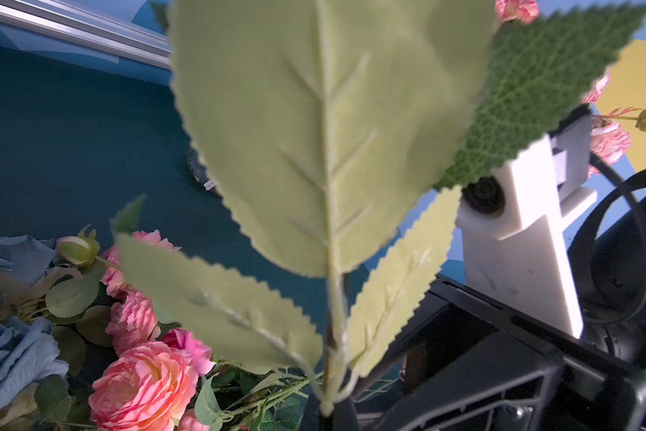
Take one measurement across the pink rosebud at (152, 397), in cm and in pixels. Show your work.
True span ~ 6.5 cm
Endpoints: (109, 365), (180, 418)
Span in pixels = sqrt((180 - 109)**2 + (418 - 365)**2) = 89 px
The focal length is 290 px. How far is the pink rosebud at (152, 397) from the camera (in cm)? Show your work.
Distance from the camera = focal length * true span / span in pixels = 290 * 6.5 / 89 = 21.2 cm
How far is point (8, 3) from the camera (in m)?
0.284
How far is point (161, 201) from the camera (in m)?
0.387
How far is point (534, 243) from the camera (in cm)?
11.4
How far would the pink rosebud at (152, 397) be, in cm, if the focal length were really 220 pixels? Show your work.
Distance from the camera = focal length * true span / span in pixels = 220 * 6.5 / 89 = 16.1 cm
